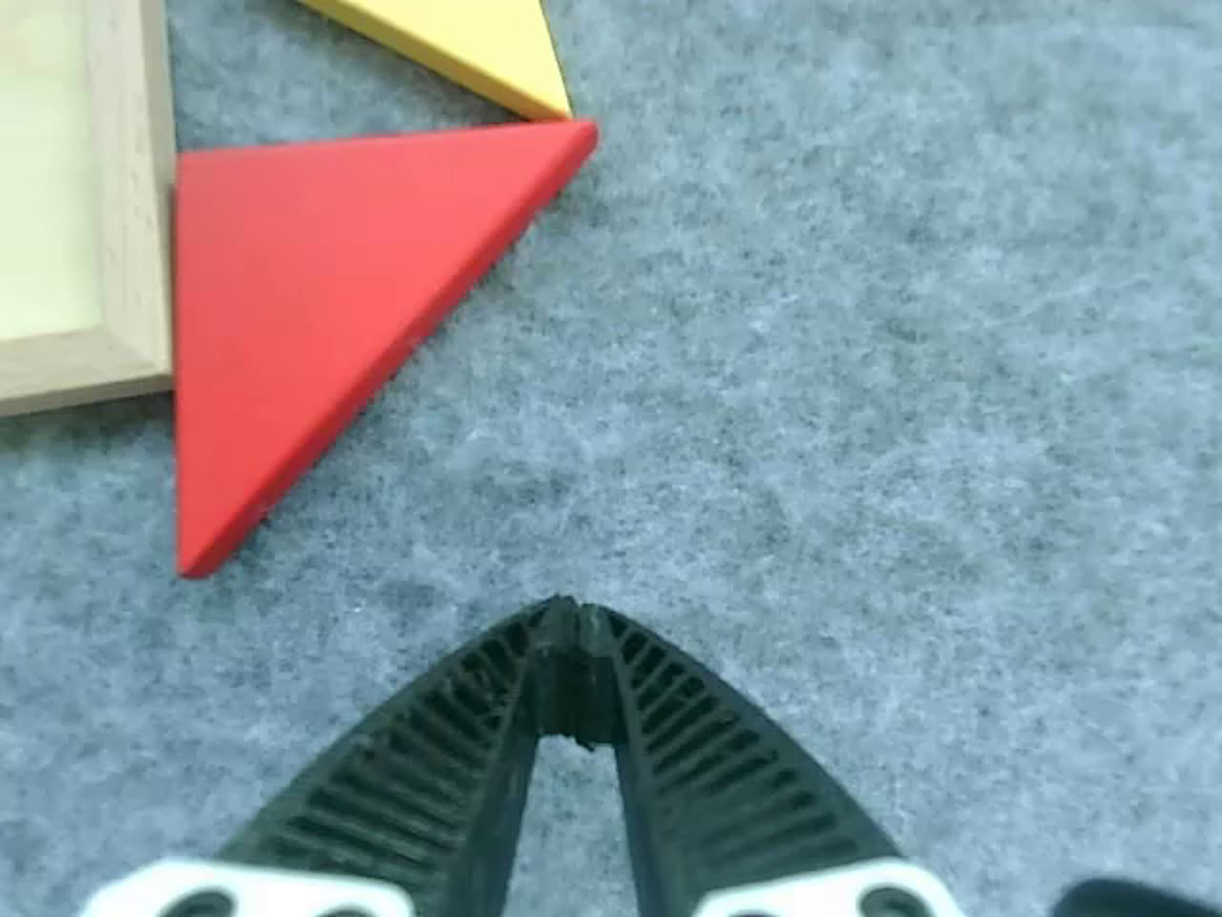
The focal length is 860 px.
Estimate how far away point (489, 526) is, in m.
0.140
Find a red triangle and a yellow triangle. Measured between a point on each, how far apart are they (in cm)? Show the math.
Red triangle: pixel (325, 256), depth: about 13.7 cm
Yellow triangle: pixel (489, 46), depth: about 14.4 cm
Offset across the image: about 4.4 cm
Depth offset = 14.4 - 13.7 = 0.7 cm
Straight-line distance = sqrt(offset across the image^2 + depth offset^2) = sqrt(4.4^2 + 0.7^2) = 4.5 cm
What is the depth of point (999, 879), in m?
0.132
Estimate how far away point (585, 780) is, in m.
0.134
